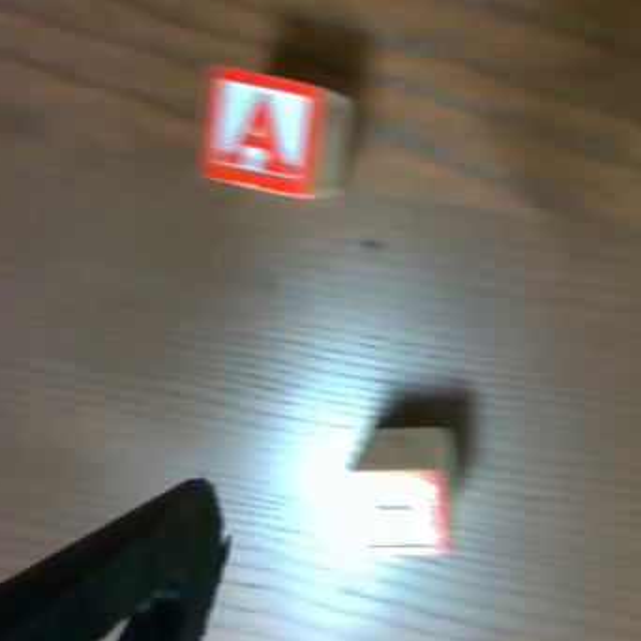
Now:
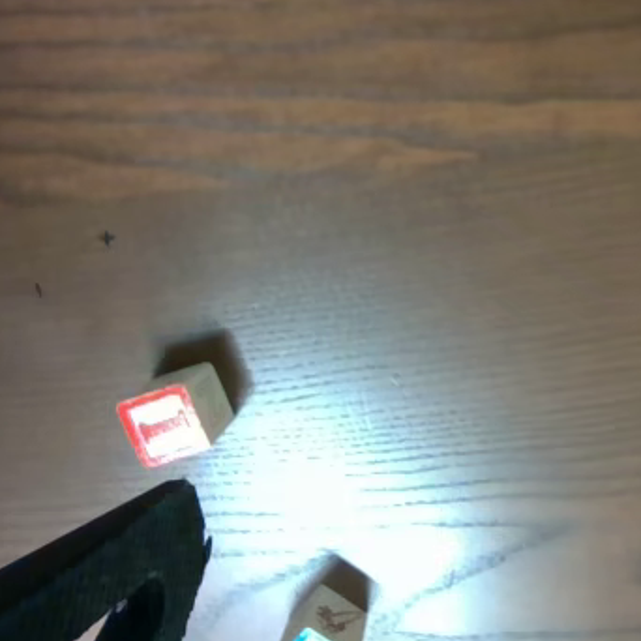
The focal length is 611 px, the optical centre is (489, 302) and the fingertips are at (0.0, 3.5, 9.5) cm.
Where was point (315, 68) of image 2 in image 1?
out of view
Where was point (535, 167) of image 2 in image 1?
out of view
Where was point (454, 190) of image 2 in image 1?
out of view
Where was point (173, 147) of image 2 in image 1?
[498, 154]
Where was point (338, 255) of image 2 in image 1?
out of view
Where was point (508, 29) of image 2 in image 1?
out of view
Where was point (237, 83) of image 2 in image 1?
[608, 97]
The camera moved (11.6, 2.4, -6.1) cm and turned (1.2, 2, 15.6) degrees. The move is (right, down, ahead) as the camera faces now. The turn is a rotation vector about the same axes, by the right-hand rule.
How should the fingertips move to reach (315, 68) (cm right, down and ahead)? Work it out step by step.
Match in image 1: out of view, so can't triangulate
Depth by eye ≈ 24.9 cm
Right of the camera = (x - centre x) * depth / focal length = (315 - 489) * 24.9 / 611 = -7.1 cm
Down from the camera = (y - centre y) * depth / focal length = (68 - 302) * 24.9 / 611 = -9.5 cm
From the fingertips = (right, down, depth) - fingertips = (-7.1, -9.5, 24.9) - (0.0, 3.5, 9.5) = (-7.1, -13.0, 15.4) cm
Between the fingers? no
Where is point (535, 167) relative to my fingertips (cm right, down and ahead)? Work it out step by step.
Match in image 1: out of view, so can't triangulate
Depth by eye ≈ 26.2 cm
Right of the camera = (x - centre x) * depth / focal length = (535 - 489) * 26.2 / 611 = 2.0 cm
Down from the camera = (y - centre y) * depth / focal length = (167 - 302) * 26.2 / 611 = -5.8 cm
From the fingertips = (right, down, depth) - fingertips = (2.0, -5.8, 26.2) - (0.0, 3.5, 9.5) = (2.0, -9.3, 16.7) cm
Between the fingers? no
